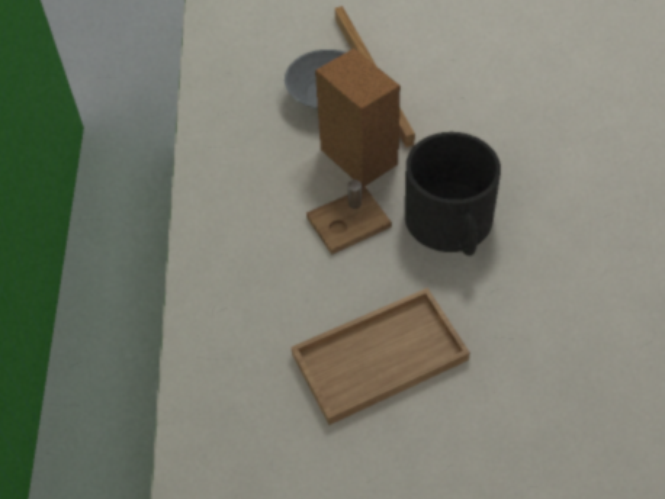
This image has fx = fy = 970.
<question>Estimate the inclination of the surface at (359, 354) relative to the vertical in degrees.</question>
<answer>90</answer>
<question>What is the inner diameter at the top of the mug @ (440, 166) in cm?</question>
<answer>8.5</answer>
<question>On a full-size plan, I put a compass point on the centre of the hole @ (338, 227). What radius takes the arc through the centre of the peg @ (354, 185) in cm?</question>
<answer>3.5</answer>
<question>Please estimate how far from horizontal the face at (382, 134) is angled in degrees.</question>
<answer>90</answer>
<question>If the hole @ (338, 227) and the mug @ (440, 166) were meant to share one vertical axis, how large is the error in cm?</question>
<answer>11.7</answer>
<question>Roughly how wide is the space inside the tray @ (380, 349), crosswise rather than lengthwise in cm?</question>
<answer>7.2</answer>
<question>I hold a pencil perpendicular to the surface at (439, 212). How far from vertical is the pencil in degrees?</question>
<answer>90</answer>
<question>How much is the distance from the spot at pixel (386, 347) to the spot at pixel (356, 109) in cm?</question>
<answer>23.4</answer>
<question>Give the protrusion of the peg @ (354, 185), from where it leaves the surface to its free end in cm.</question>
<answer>3.0</answer>
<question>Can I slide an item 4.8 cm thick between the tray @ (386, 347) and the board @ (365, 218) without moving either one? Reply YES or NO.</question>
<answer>YES</answer>
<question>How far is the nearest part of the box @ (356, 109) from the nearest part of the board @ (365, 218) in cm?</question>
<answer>0.5</answer>
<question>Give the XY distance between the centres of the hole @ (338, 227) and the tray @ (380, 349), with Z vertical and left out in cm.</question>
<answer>15.3</answer>
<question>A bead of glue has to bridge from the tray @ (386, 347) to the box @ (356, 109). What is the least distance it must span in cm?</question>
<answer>15.2</answer>
